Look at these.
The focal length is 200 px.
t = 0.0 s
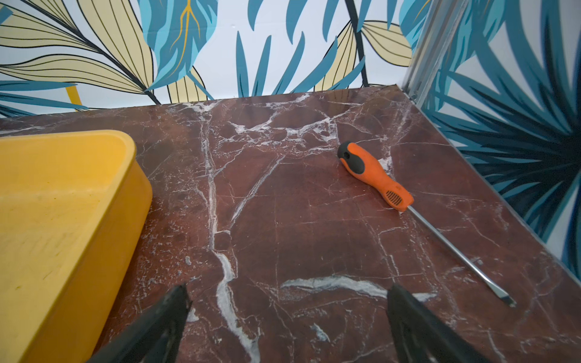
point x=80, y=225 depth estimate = 226 mm
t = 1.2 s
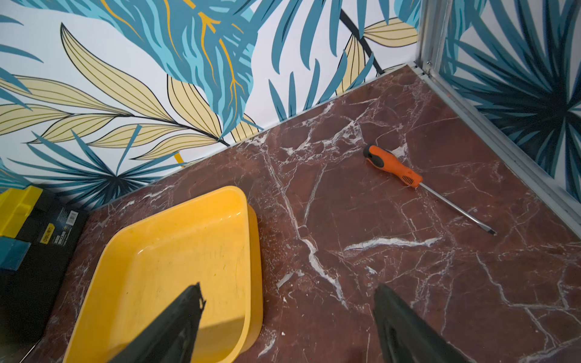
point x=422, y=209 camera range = 307 mm
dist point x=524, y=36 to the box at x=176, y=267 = 669 mm
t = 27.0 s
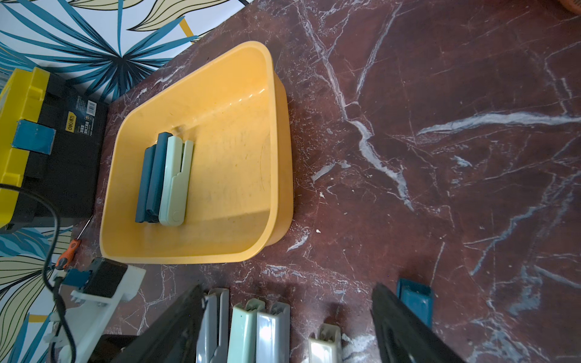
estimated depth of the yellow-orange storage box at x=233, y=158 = 327 mm
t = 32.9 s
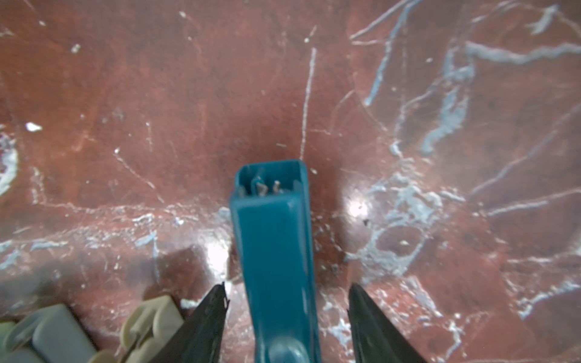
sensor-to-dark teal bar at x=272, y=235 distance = 56 mm
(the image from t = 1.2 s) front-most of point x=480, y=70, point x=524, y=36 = point x=524, y=36
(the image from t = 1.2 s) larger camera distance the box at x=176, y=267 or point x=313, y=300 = the box at x=176, y=267
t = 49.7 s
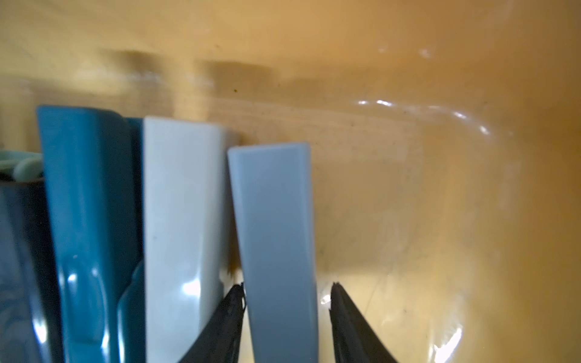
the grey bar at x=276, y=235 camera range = 70 mm
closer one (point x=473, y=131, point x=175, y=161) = point x=175, y=161
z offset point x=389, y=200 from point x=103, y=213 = 31 mm
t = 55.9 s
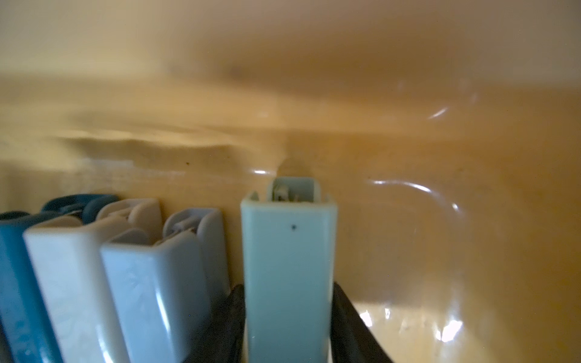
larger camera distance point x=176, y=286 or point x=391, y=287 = point x=391, y=287
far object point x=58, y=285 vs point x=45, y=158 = point x=45, y=158
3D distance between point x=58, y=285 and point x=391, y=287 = 129 mm
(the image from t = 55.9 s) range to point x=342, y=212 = 88 mm
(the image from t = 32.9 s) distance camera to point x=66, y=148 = 88 mm
